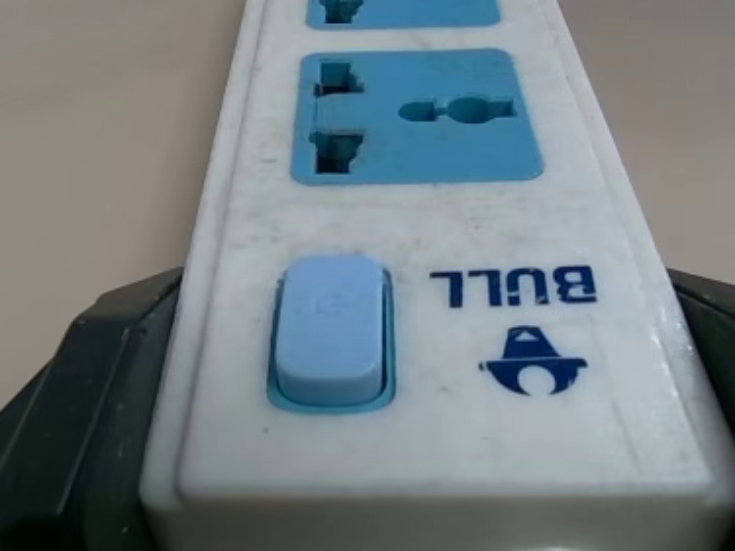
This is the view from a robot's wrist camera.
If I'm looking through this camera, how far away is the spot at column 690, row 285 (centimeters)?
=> Depth: 8.8 centimeters.
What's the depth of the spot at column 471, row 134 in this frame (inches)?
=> About 4.2 inches.
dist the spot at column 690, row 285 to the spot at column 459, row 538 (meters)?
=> Roughly 0.039 meters.
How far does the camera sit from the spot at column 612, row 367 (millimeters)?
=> The spot at column 612, row 367 sits about 77 millimeters away.
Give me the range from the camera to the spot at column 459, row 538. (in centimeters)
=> Approximately 7.3 centimeters.
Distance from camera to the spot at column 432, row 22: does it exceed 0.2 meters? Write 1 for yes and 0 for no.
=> 0
